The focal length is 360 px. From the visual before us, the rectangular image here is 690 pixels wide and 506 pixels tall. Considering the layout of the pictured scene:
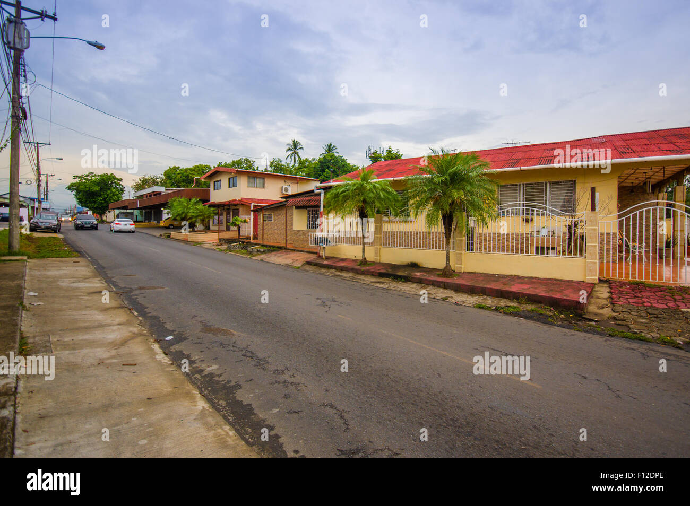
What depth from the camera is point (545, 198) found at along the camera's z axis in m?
11.8

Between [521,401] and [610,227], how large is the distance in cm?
979

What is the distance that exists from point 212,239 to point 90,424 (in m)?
26.6

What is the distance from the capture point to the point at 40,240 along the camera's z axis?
71.2 ft

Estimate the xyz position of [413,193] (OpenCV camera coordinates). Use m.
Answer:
(2.09, -1.82, 11.02)

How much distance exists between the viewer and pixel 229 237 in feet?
95.8

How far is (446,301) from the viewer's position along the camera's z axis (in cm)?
884

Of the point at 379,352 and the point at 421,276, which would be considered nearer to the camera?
the point at 379,352

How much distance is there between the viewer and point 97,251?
57.7 feet

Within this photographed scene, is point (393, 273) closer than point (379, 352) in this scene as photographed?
No

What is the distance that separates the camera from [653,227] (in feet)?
44.8

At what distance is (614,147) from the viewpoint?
11.1m

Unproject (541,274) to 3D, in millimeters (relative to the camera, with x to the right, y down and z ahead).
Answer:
(5406, 593, 9898)

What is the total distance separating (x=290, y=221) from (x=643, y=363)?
1927cm

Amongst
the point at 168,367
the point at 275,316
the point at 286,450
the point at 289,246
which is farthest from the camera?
the point at 289,246

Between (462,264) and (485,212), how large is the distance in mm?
2058

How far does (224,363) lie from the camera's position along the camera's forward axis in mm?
4625

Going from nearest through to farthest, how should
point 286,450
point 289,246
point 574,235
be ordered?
point 286,450 → point 574,235 → point 289,246

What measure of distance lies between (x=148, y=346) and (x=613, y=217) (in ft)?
41.6

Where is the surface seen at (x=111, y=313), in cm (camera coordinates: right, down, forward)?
(-444, 116, 684)

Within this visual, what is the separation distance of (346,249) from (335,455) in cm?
1340

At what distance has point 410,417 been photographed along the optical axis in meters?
3.36

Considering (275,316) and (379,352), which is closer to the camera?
(379,352)
